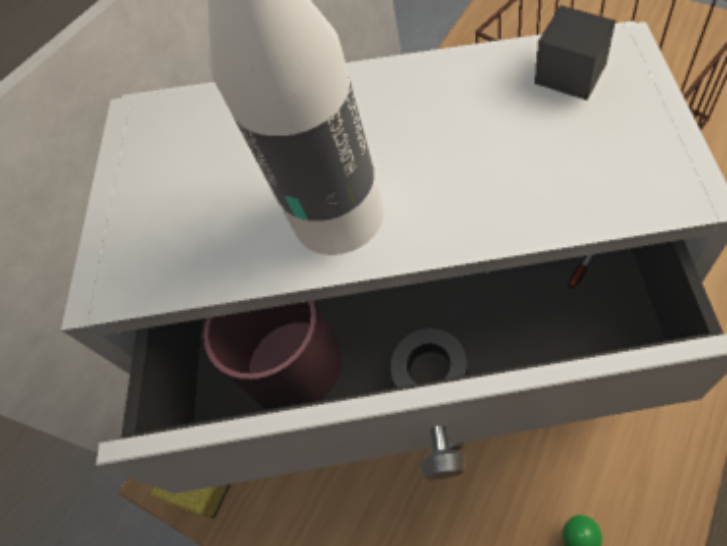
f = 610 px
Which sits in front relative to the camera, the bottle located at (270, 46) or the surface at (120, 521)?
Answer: The bottle located at (270, 46)
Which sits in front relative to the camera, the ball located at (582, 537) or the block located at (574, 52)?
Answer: The block
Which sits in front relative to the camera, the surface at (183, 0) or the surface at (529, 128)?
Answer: The surface at (529, 128)
